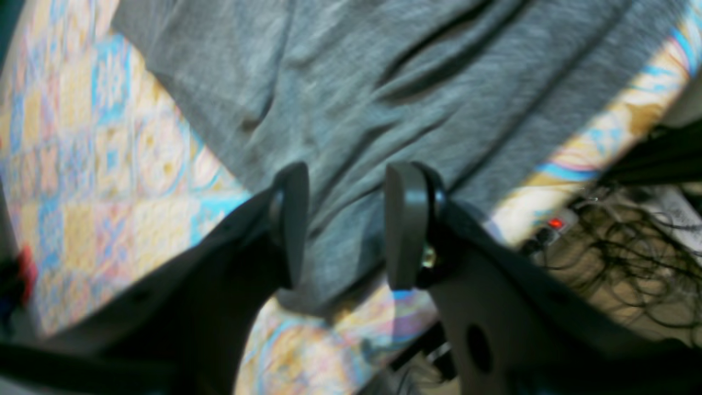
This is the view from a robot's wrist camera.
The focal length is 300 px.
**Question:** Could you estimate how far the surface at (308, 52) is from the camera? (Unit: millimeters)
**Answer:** Looks like 200mm.

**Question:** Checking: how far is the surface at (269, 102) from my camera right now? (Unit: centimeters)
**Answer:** Estimated at 21.5cm.

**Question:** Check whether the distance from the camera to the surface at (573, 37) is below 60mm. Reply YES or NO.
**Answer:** NO

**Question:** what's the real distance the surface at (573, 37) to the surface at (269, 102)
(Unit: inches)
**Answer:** Roughly 7.2in in a straight line.

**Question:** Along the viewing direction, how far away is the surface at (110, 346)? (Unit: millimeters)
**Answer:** I'd estimate 46mm.

